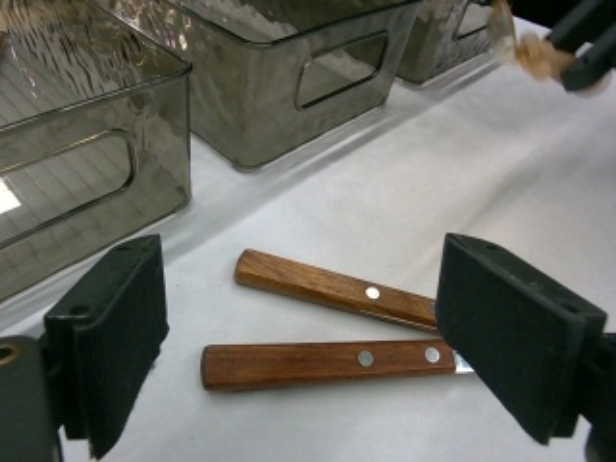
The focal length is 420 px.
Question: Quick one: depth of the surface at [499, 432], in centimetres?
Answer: 16.5 centimetres.

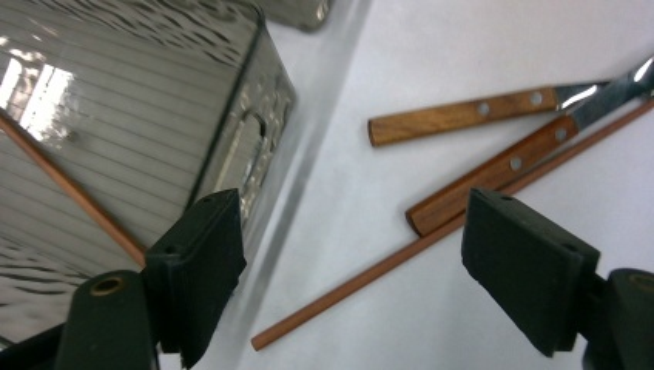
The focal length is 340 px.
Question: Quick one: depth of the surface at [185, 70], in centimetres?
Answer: 21.0 centimetres.

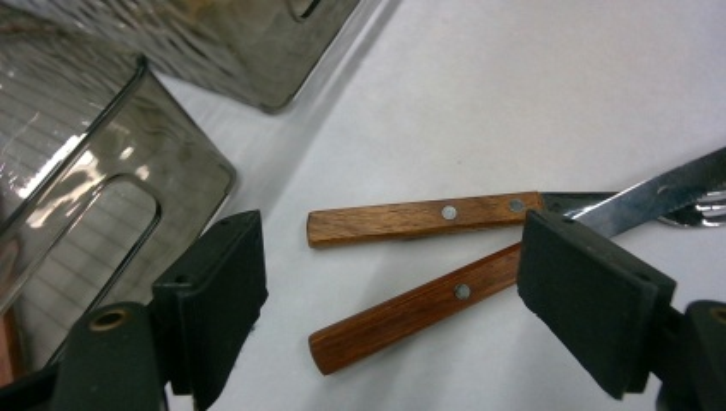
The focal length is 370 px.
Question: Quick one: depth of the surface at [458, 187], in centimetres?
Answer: 17.1 centimetres.

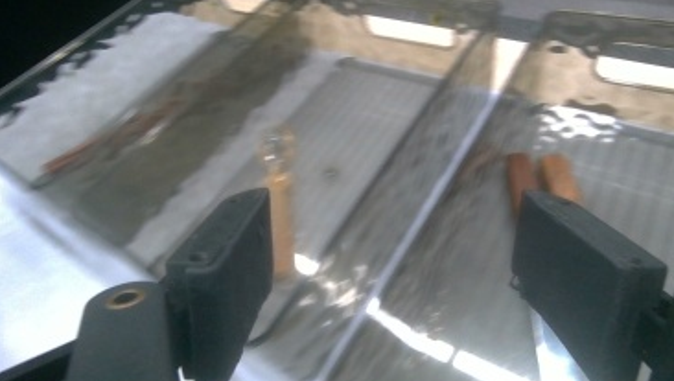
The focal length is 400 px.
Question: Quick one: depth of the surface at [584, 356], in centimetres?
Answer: 7.4 centimetres.

